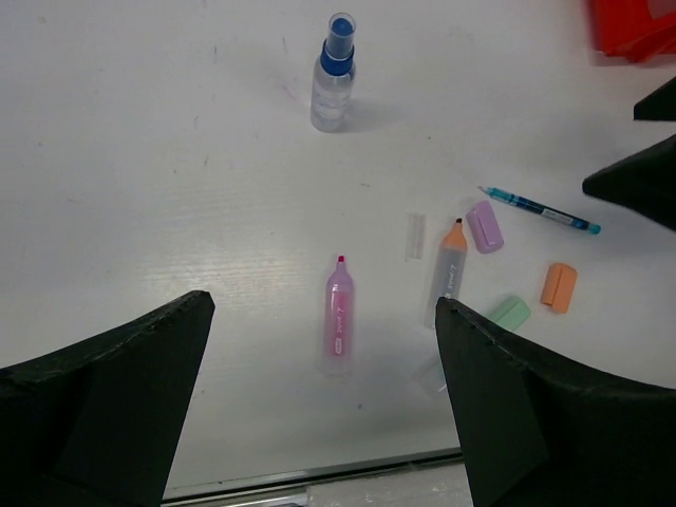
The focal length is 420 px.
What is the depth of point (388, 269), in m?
0.370
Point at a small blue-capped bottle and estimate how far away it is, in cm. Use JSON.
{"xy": [334, 68], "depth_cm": 28.6}
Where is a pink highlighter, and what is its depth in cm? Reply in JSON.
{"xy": [336, 354], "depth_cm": 34.9}
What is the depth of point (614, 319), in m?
0.385
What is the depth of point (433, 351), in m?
0.366
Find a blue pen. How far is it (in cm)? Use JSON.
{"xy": [496, 194], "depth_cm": 38.6}
